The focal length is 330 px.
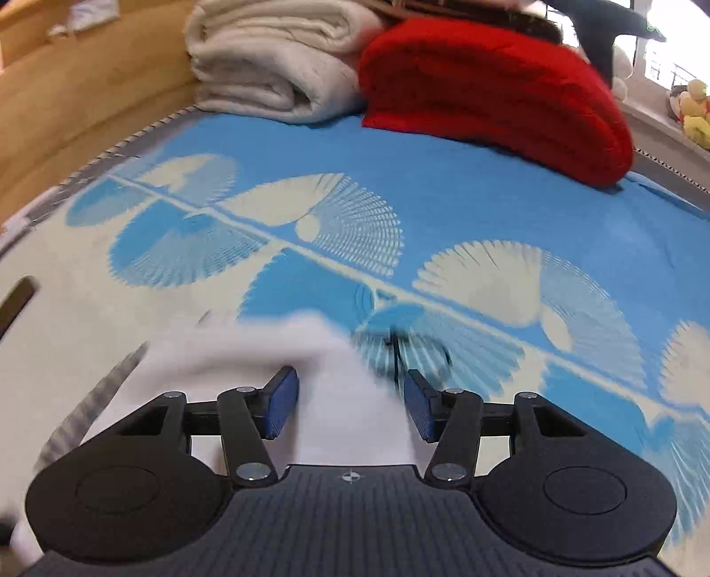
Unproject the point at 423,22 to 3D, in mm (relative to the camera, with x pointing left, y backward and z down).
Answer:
(-143, -489, -545)

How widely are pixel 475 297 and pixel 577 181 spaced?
427 mm

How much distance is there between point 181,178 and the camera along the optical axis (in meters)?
0.542

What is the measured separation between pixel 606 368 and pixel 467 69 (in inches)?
20.39

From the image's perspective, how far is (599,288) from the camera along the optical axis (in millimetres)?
324

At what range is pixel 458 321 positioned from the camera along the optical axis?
0.302m

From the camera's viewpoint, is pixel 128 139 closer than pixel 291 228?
No

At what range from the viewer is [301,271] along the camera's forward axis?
0.354 metres

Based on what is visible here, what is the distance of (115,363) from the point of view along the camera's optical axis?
0.274m

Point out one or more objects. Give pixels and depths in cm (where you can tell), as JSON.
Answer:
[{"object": "garment", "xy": [266, 350]}, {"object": "mat", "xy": [488, 208], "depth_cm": 43.5}, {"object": "wooden board", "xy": [89, 89]}]

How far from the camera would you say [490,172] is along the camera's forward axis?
0.513 m

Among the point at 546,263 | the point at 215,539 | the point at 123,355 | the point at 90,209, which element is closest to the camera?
the point at 215,539

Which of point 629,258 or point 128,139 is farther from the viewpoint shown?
point 128,139

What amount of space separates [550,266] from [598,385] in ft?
0.533

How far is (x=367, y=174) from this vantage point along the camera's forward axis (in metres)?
0.503

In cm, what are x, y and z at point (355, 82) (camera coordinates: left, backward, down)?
(-0.8, -62.5, -46.6)

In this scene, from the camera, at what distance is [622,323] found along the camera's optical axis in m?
0.286

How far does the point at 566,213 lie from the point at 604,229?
7.0cm
